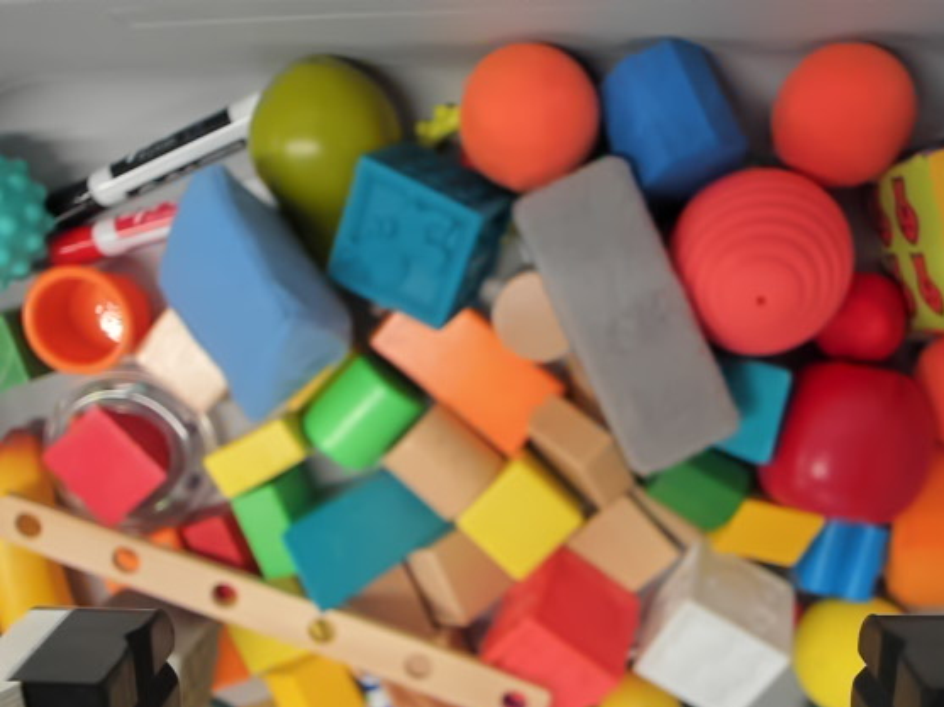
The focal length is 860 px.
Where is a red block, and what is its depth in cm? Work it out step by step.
Position in the image: (563, 631)
Edge pixels: (516, 585), (615, 684)
Apparent size = sqrt((615 - 516)**2 + (684 - 585)**2) = 140 px
Physical size ~ 7.0 cm
Depth = focal length * physical size / apparent size = 860 * 7.0 / 140 = 43.0 cm
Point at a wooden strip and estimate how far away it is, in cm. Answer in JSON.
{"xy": [216, 592], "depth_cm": 42.6}
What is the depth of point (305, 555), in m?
0.406
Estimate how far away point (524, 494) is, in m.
0.413
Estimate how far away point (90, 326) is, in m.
0.435
